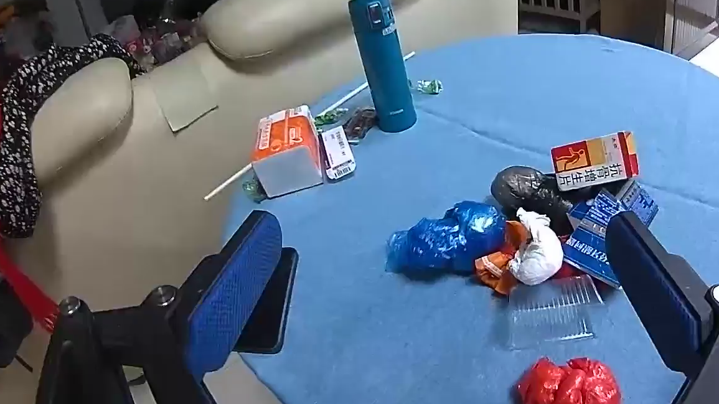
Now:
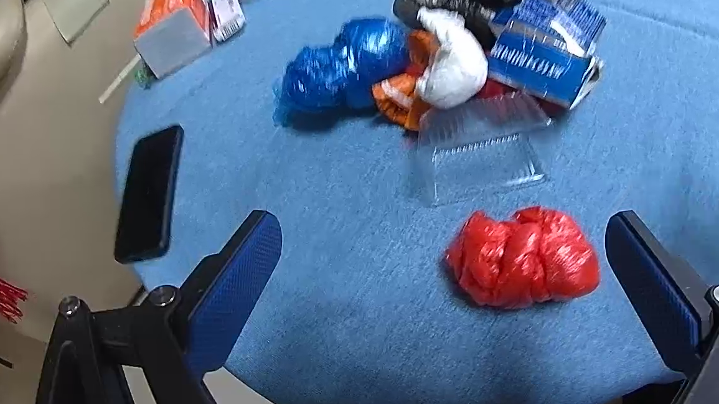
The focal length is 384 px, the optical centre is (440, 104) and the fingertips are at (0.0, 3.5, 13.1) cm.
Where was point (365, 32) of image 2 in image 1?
[474, 215]
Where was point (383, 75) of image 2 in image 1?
[484, 251]
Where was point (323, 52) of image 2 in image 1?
[439, 226]
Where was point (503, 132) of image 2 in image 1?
[568, 301]
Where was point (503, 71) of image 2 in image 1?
[574, 258]
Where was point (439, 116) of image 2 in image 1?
[524, 288]
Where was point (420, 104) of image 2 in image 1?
[510, 277]
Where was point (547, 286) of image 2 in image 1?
out of view
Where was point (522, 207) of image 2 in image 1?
[574, 356]
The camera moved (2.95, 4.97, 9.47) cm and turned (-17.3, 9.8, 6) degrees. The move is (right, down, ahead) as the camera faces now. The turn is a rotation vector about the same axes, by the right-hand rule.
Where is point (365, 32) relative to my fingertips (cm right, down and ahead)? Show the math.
Same point in image 1: (474, 215)
Lens distortion: too large to triangulate
Estimated depth ≈ 27.6 cm
Right of the camera ≈ -5.6 cm
Down from the camera ≈ -5.4 cm
From the fingertips = (right, down, depth) - fingertips = (-5.6, -5.4, 27.6) - (0.0, 3.5, 13.1) = (-5.6, -8.9, 14.5) cm
Between the fingers? no
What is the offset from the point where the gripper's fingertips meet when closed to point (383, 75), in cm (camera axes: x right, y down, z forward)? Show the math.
Same point in image 1: (484, 251)
Lens distortion: too large to triangulate
Estimated depth ≈ 27.6 cm
Right of the camera ≈ -4.2 cm
Down from the camera ≈ -2.2 cm
From the fingertips = (right, down, depth) - fingertips = (-4.2, -2.2, 27.6) - (0.0, 3.5, 13.1) = (-4.2, -5.7, 14.5) cm
Between the fingers? no
